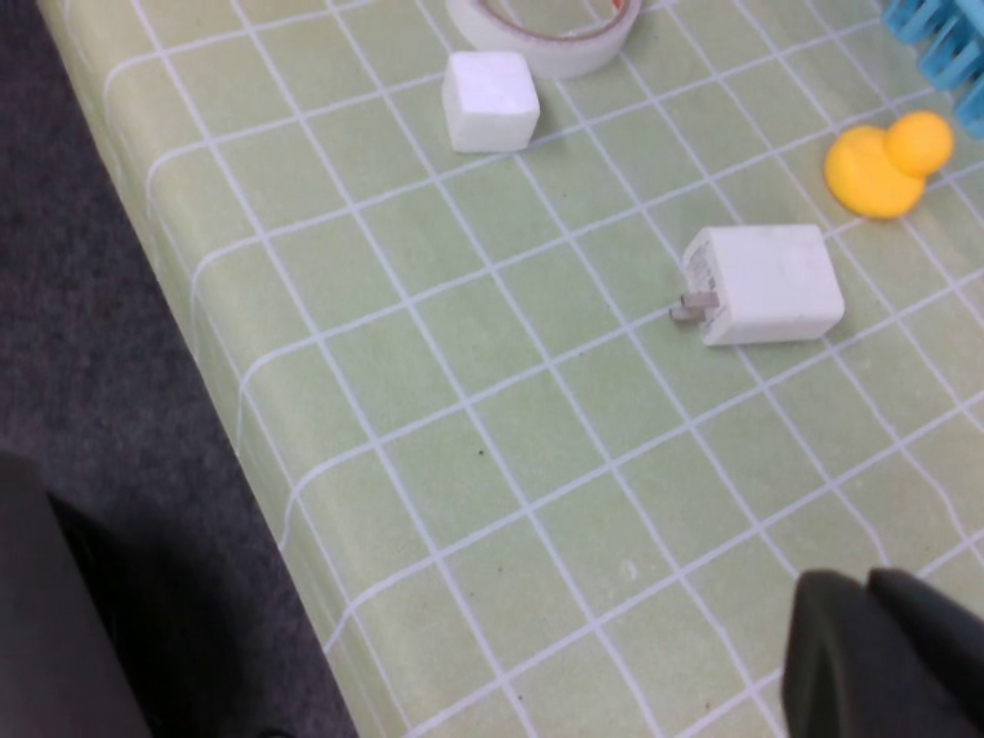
Operator: Can the hand, opened 2.1 in, get around the white cube near 492,102?
[A] No [B] Yes
Robot: B
Operator: distance camera the white cube near 492,102
[A] 23 in [B] 15 in
Robot: B
